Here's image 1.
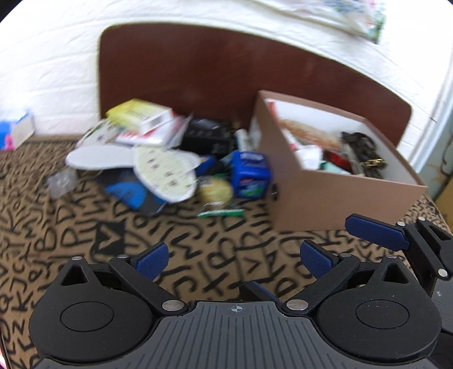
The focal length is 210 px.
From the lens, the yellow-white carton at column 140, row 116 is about 12.3in away.
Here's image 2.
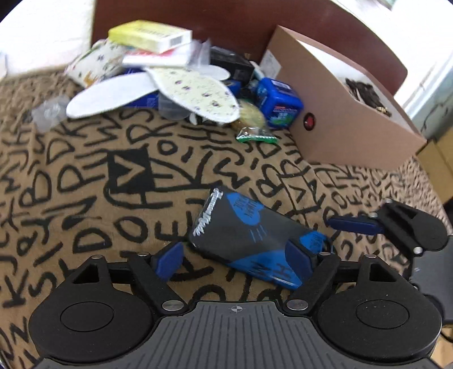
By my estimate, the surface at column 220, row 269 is 6.4in from the camera.
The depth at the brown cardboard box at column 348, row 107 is 8.1in.
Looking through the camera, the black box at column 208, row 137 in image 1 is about 14.6in away.
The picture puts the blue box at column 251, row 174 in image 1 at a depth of 12.1in.
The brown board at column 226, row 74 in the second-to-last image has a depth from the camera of 15.1in.
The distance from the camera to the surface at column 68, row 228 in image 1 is 8.8in.
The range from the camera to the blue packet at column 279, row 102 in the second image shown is 10.5in.
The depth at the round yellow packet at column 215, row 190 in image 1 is 12.2in.
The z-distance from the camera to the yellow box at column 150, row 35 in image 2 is 8.2in.
